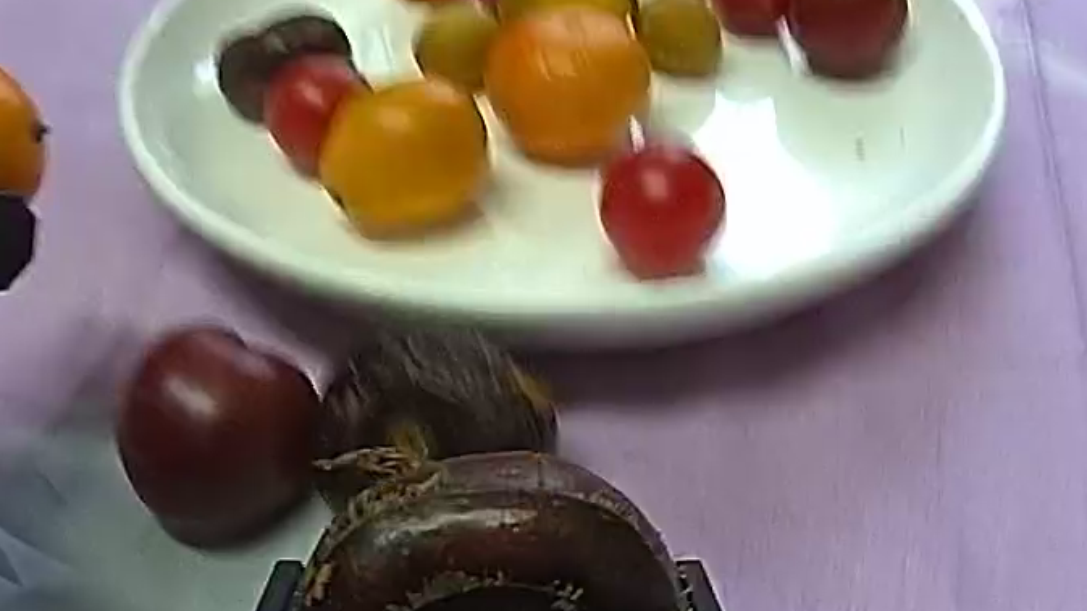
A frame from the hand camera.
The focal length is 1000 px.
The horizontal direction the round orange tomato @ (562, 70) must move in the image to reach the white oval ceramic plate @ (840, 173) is right.
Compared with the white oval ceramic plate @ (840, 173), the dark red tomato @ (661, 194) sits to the left in the photo.
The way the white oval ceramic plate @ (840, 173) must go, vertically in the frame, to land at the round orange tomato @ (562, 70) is up.
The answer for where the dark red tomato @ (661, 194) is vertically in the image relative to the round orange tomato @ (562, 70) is down.
